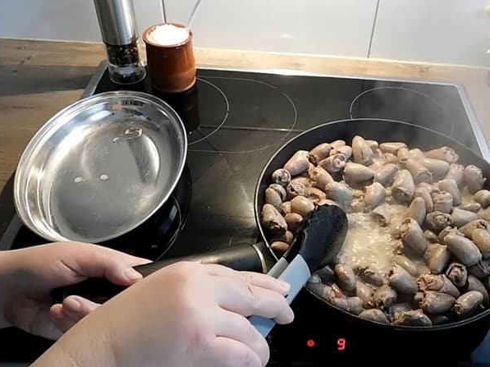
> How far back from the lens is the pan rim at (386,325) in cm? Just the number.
67.5
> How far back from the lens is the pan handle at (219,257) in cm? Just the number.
67.1
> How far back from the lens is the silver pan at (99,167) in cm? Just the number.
89.8
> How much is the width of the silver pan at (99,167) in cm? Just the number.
22.0
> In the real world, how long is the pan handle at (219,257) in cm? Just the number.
19.6
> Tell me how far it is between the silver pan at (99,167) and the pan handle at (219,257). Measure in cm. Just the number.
29.2
